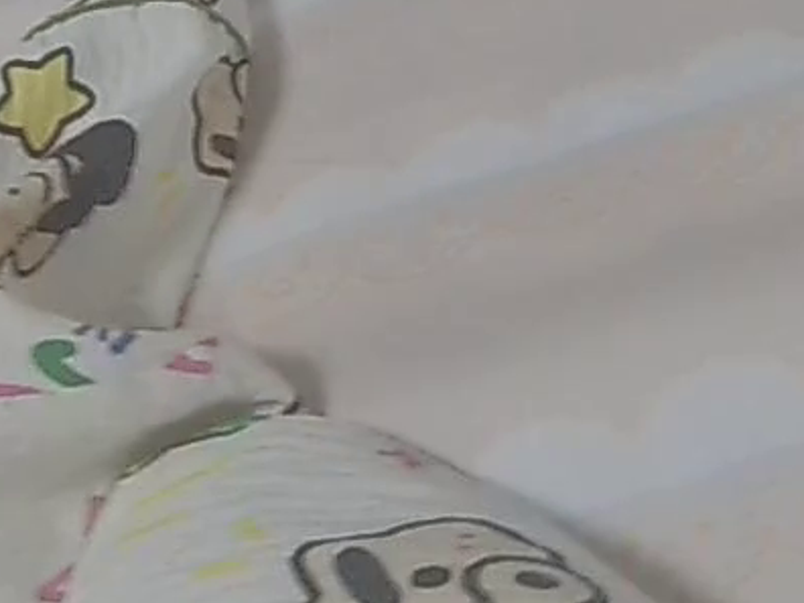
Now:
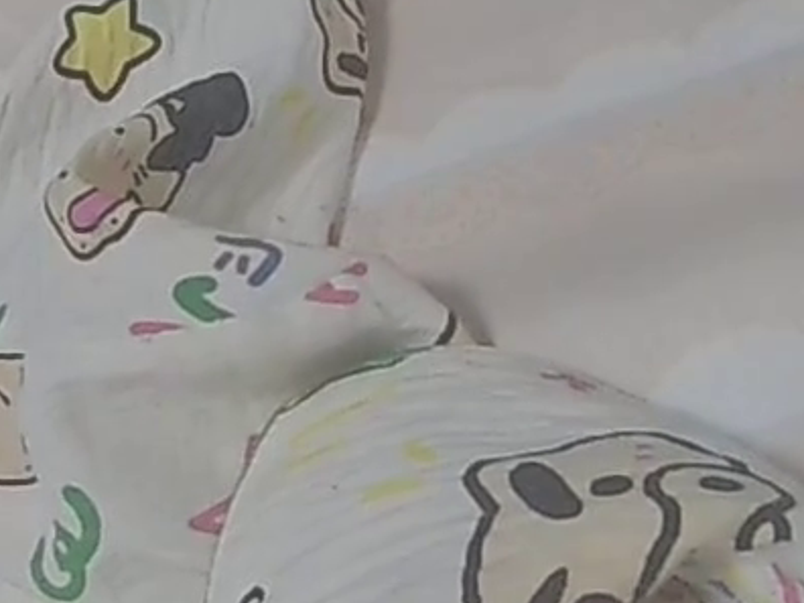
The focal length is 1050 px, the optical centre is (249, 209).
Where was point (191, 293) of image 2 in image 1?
[51, 357]
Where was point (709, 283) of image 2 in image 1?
[533, 368]
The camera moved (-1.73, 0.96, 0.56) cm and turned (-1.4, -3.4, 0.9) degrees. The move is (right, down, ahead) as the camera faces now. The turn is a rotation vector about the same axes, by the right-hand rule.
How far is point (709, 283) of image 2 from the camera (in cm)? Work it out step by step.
Same point in image 1: (533, 368)
Lens distortion: too large to triangulate
Depth by eye ≈ 16.5 cm
